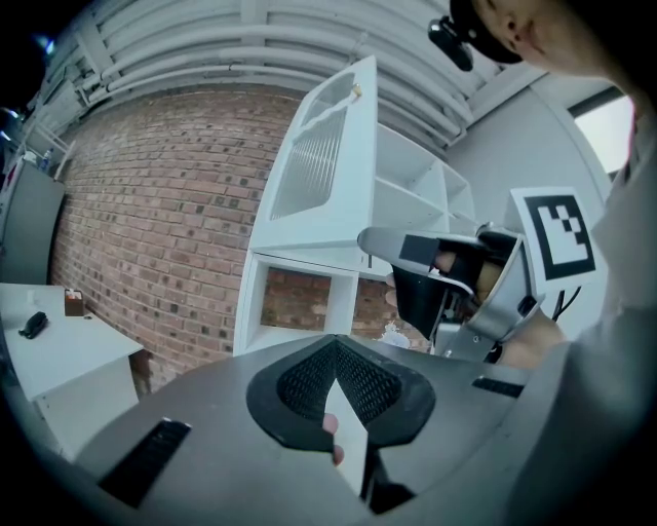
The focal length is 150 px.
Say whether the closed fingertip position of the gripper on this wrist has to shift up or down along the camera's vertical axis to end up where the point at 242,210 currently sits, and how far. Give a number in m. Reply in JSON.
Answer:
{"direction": "up", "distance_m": 0.280}

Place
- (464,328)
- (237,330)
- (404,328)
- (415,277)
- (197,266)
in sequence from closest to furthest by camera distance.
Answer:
(464,328), (415,277), (237,330), (197,266), (404,328)

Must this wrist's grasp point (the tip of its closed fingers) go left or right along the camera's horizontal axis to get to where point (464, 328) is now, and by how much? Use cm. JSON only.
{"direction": "right", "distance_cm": 8.1}

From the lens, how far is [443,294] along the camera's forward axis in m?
0.123

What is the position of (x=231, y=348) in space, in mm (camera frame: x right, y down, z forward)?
(-435, 385, 550)

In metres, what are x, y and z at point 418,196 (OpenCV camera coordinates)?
(0.332, -0.244, 0.527)

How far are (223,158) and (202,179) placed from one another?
0.149 m

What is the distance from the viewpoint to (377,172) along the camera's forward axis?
0.753 m

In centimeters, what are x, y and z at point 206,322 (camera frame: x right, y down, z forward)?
(-53.7, 26.7, 53.5)

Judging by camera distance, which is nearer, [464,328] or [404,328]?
[464,328]

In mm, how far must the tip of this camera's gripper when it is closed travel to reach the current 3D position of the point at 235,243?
664

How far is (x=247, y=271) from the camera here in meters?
0.344

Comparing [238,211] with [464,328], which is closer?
[464,328]

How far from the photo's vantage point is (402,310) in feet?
0.492

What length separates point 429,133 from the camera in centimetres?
111.1

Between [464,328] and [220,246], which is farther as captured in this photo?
[220,246]

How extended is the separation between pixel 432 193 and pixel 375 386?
2.748ft

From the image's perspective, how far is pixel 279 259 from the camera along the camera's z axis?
1.202ft

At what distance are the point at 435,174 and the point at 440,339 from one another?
84.6cm

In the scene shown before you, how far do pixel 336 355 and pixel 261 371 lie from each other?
0.180 ft

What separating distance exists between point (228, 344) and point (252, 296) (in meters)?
0.430

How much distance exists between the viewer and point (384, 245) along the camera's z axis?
0.401 feet

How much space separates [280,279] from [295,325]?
0.685 ft

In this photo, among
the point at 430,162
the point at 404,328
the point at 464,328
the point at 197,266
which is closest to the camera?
the point at 464,328

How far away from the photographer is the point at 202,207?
57.3 centimetres

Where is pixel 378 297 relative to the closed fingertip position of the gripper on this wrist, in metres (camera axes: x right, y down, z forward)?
(0.231, 0.138, 0.656)

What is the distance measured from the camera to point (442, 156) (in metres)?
1.136
